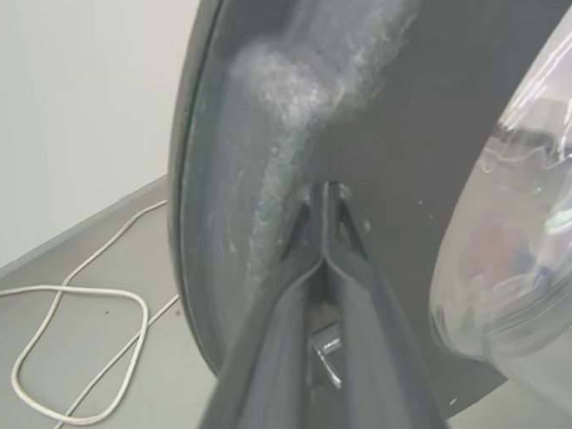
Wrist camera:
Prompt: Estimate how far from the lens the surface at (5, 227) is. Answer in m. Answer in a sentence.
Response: Relative to the camera, the surface at (5, 227) sits at a depth of 0.795 m.

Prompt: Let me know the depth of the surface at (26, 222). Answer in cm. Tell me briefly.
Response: The surface at (26, 222) sits 81.4 cm from the camera.

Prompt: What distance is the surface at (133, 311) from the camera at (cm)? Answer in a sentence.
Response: From where the picture was taken, the surface at (133, 311) is about 78.2 cm away.

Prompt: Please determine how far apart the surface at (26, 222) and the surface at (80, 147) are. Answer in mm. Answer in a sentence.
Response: The direct distance between the surface at (26, 222) and the surface at (80, 147) works out to 170 mm.

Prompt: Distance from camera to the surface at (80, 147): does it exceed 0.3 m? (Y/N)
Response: Y

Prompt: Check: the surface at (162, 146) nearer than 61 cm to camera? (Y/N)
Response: N

